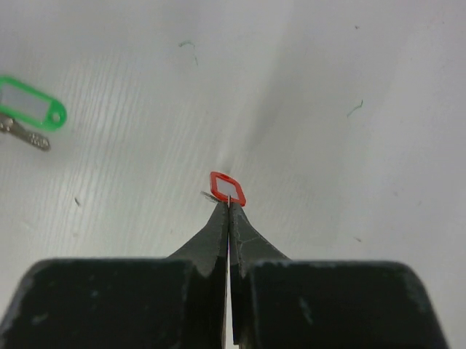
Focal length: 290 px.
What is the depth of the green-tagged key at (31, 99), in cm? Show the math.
Physical size: about 2.3 cm
Endpoints: (22, 120), (37, 89)
Size in pixels = sqrt((37 - 22)^2 + (120 - 89)^2) = 34 px
Distance = focal length * physical size / size in pixels = 290 * 2.3 / 34 = 19.6 cm
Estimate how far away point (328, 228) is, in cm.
24.0
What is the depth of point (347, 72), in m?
0.214
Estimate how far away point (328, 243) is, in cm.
24.3
